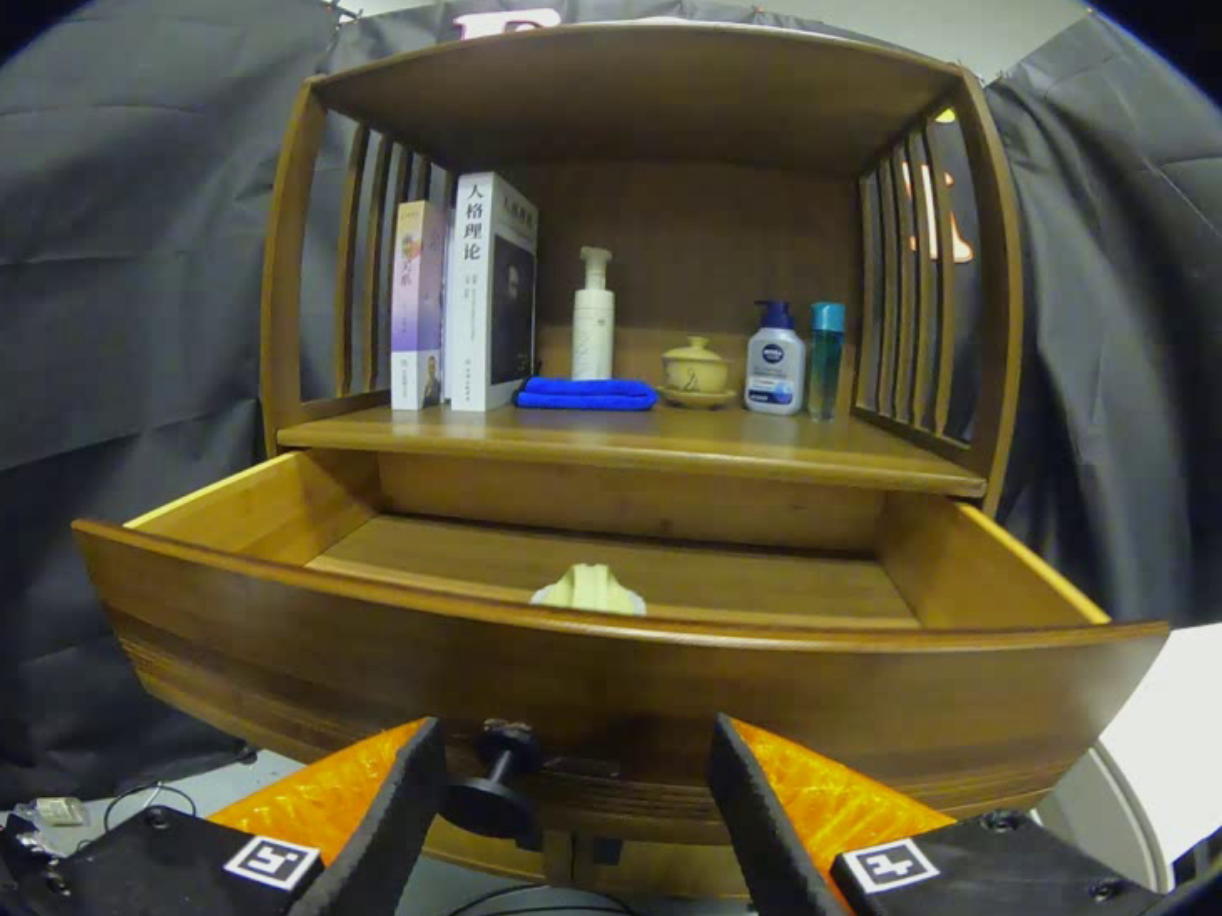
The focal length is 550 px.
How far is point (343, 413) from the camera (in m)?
0.470
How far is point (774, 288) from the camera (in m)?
0.586
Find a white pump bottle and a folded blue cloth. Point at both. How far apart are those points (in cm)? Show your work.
White pump bottle: pixel (594, 316), depth ≈ 54.1 cm
Folded blue cloth: pixel (584, 391), depth ≈ 51.1 cm
Offset across the image ≈ 10.4 cm
Depth offset = 54.1 - 51.1 = 3.0 cm
Straight-line distance = √(offset across the image² + depth offset²) = √(10.4² + 3.0²) = 10.8 cm
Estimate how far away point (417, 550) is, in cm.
44.4
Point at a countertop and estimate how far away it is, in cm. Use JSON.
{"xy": [646, 438], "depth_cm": 37.0}
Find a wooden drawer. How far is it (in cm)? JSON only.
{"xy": [614, 676], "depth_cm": 14.5}
